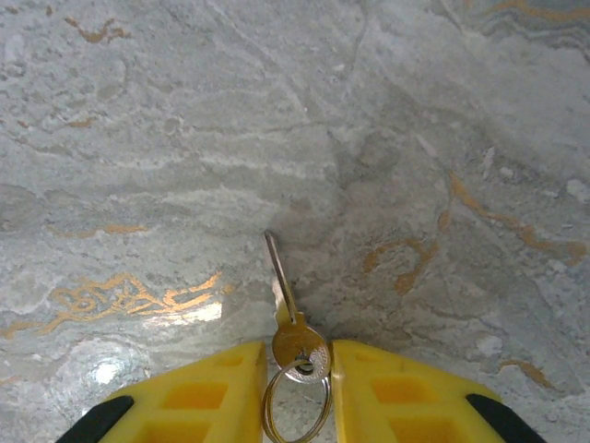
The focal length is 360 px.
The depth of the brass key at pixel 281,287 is 9.1 centimetres.
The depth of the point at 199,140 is 8.6 centimetres.
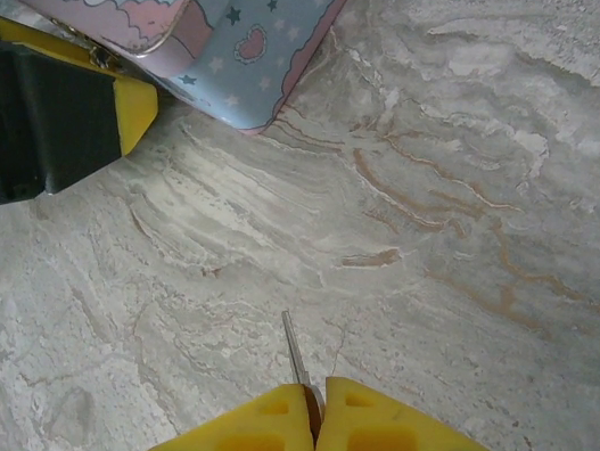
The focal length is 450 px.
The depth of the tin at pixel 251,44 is 18.5 centimetres.
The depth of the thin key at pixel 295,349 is 18.3 centimetres.
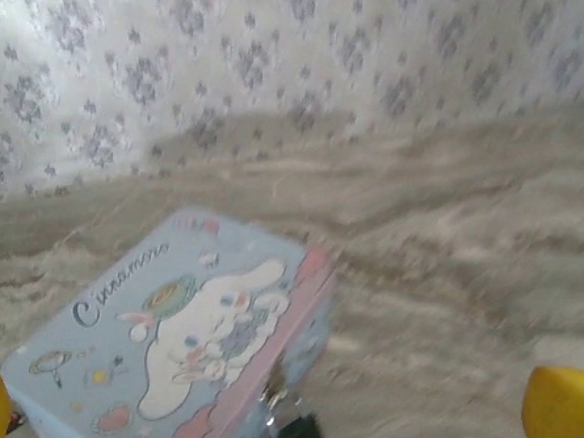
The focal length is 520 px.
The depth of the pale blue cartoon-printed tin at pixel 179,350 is 28.1 centimetres.
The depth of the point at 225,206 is 51.0 centimetres.
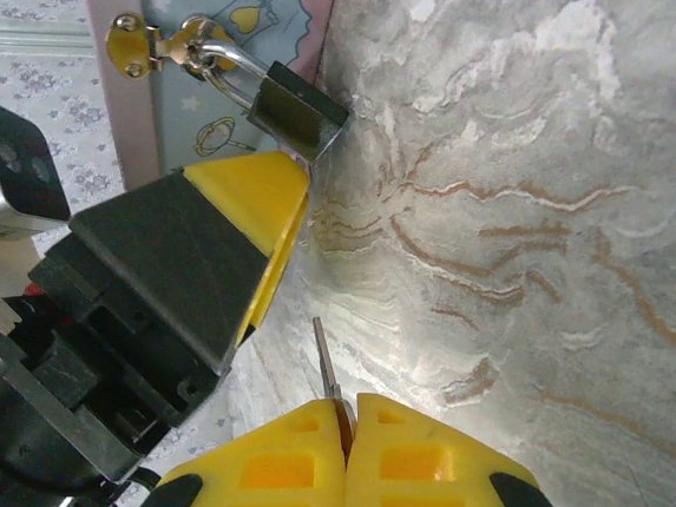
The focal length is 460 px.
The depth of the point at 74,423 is 12.1 centimetres.
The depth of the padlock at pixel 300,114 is 14.8 centimetres.
